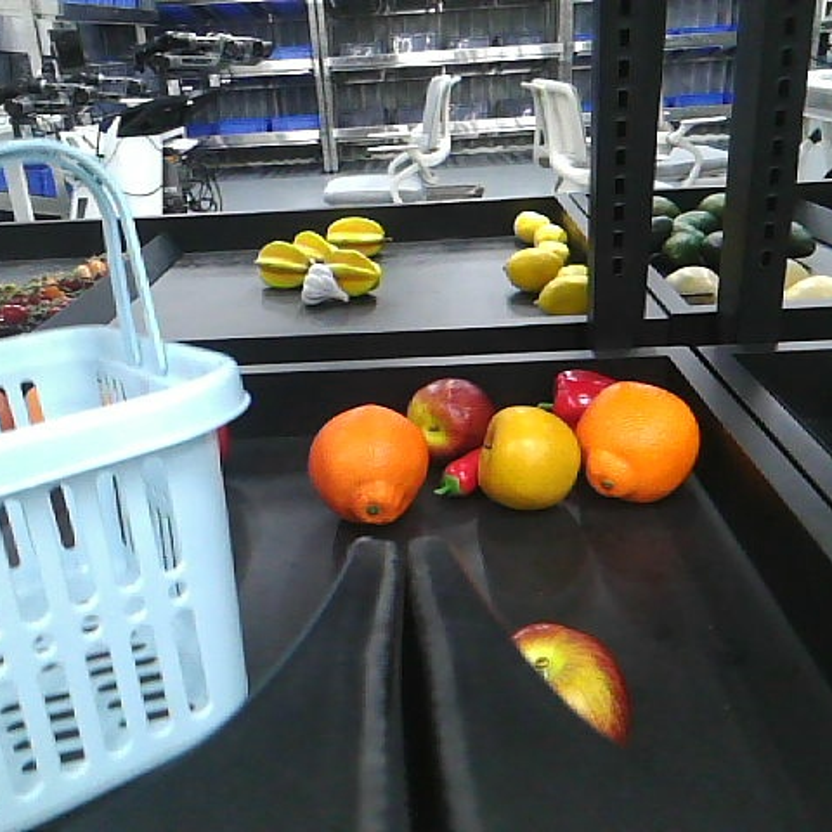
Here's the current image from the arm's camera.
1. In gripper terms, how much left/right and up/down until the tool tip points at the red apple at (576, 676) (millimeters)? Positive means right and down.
[+82, +191]
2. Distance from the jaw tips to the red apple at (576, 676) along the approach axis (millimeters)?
223
